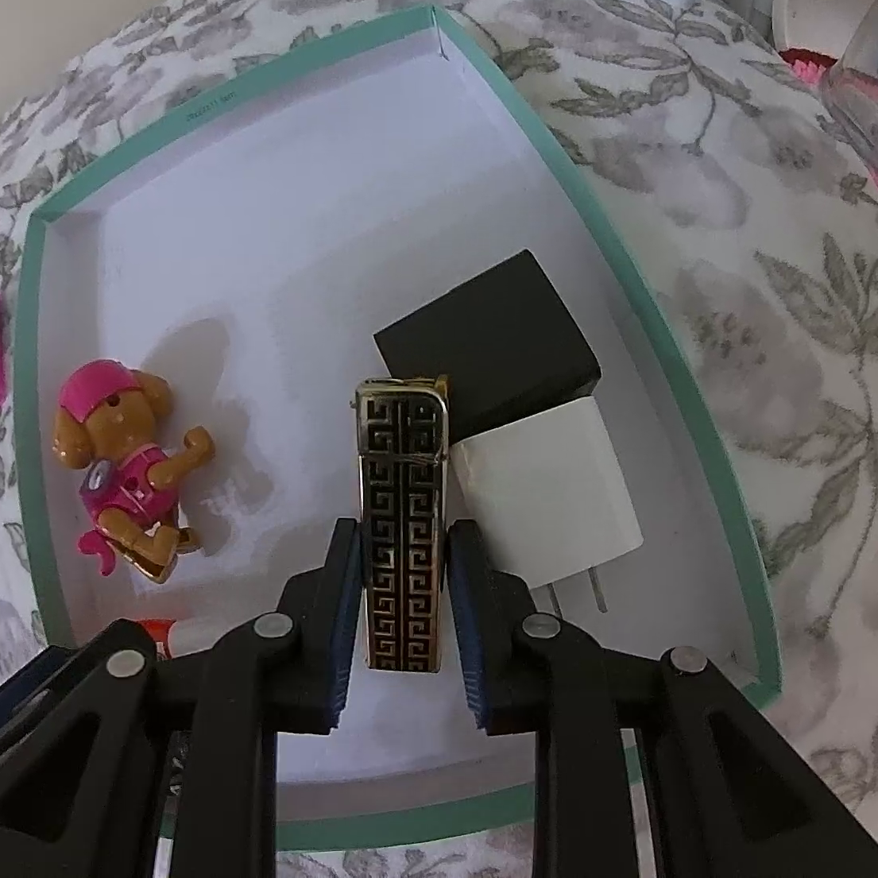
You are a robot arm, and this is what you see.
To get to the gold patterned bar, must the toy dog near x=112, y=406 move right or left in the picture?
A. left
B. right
B.

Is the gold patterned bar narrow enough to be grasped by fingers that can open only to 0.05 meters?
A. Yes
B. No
A.

